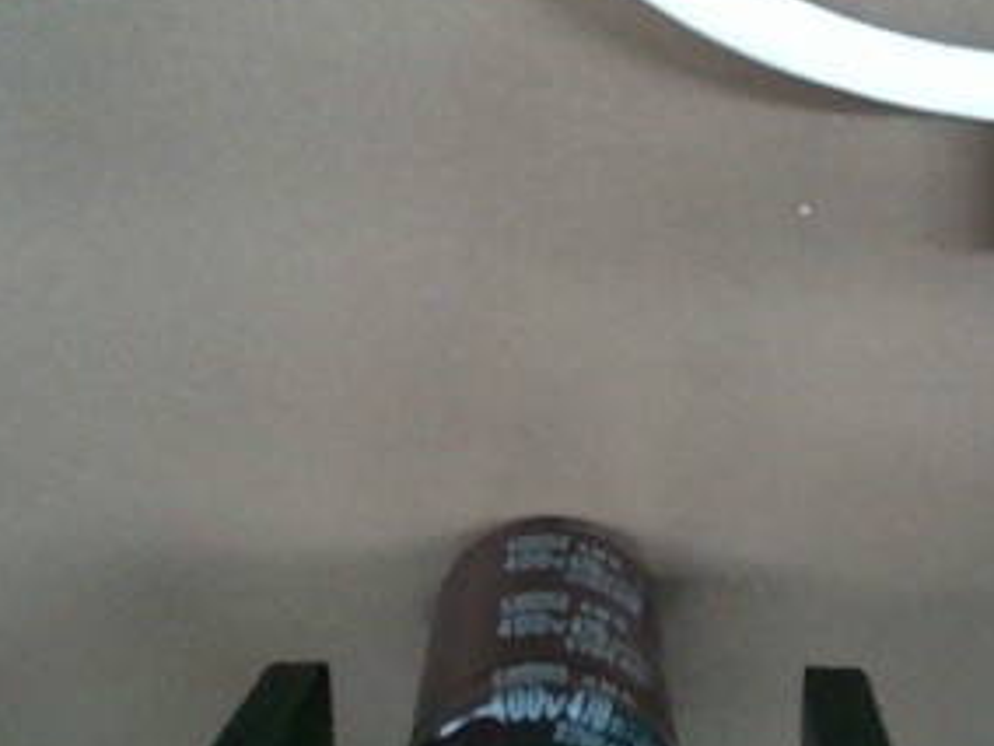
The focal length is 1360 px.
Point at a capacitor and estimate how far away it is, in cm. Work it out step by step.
Position in the image: (547, 733)
Edge pixels: (411, 731), (673, 731)
Apparent span = 673 − 411 = 262 px
True span ≈ 2.7 cm
Distance from the camera = focal length × true span ÷ apparent span = 1360 × 2.7 ÷ 262 = 14.0 cm
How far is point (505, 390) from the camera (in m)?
0.17
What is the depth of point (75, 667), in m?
0.18
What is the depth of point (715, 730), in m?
0.19
